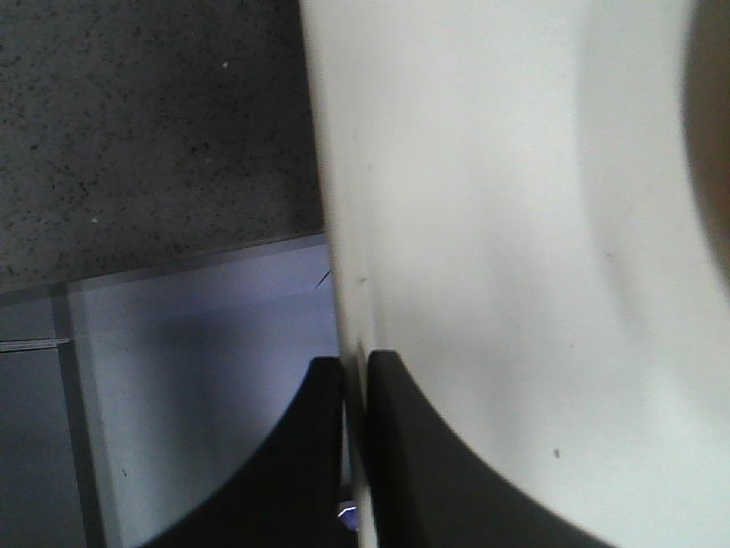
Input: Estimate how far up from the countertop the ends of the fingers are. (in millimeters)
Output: 123
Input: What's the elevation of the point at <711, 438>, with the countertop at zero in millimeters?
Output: 94
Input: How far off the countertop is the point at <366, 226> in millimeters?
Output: 91
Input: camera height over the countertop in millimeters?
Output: 245
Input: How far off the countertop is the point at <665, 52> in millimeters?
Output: 100
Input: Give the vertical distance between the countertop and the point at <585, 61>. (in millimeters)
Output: 94
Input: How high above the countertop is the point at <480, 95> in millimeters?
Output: 91
